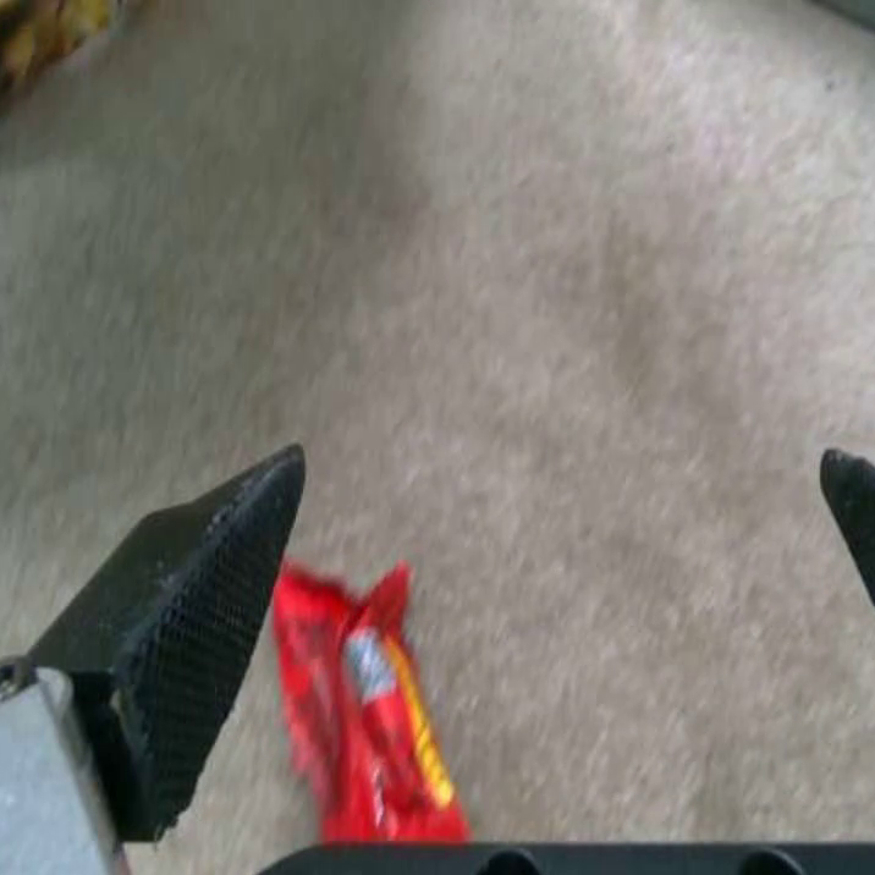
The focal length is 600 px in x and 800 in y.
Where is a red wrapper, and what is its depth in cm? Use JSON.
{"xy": [368, 759], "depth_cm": 16.9}
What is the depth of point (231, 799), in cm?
18.0
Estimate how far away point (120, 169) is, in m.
0.27
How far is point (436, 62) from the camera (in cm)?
32.2
